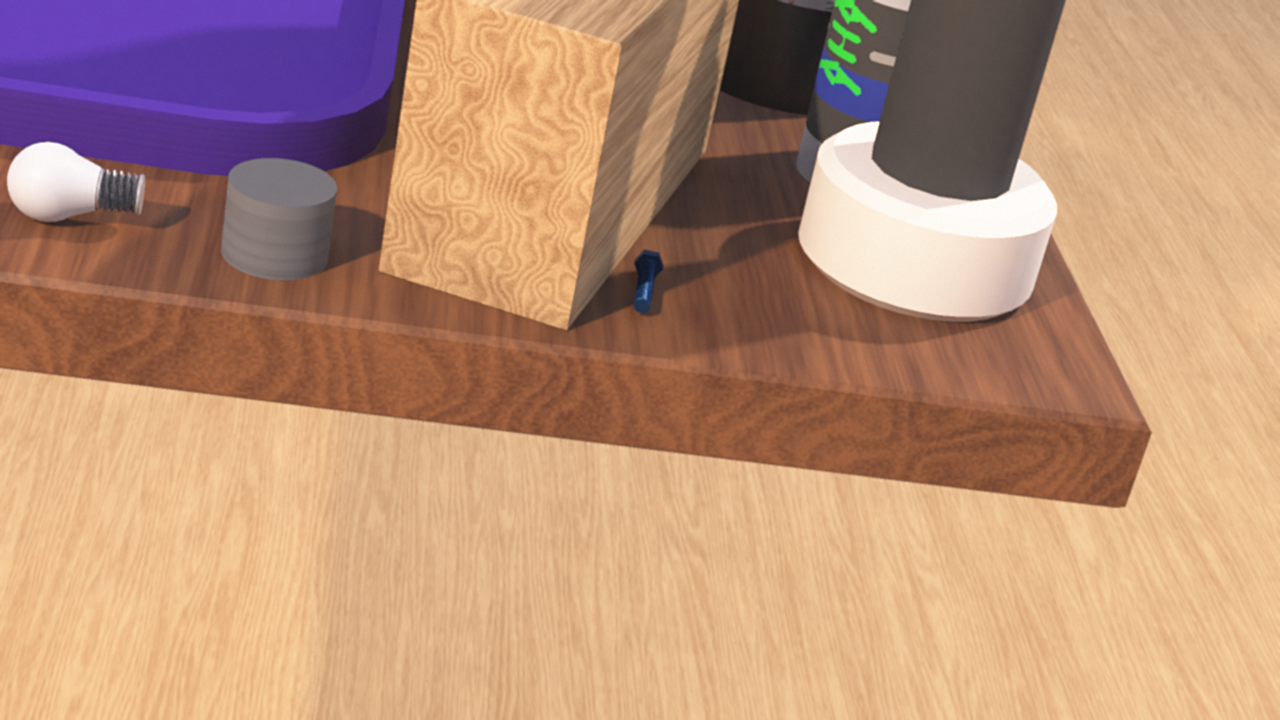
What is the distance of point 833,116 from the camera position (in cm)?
70.7

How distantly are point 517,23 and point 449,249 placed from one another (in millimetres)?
71

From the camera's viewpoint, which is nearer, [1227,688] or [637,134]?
[637,134]

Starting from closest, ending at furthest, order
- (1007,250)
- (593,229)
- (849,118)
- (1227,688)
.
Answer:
(593,229) → (1007,250) → (849,118) → (1227,688)

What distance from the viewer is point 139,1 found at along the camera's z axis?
0.742m

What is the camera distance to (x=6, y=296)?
572 mm

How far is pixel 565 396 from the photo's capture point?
1.963ft

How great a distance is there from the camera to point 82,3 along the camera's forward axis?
2.398 feet

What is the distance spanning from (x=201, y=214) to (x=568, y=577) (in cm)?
117.2

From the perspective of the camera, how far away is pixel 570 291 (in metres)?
0.593

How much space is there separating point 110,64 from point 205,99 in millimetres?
36

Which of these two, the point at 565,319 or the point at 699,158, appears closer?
the point at 565,319

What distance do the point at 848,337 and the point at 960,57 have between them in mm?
87

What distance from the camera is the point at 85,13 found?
724mm

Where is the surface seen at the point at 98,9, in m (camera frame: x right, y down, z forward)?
(-0.184, -0.119, 0.729)

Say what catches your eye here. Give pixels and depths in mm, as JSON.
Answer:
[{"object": "bulb", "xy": [69, 185], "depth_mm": 588}, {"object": "bolt", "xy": [646, 278], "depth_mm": 623}]

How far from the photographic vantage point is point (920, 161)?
2.096 feet

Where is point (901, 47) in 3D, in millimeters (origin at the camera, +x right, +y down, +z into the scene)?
(78, -93, 639)
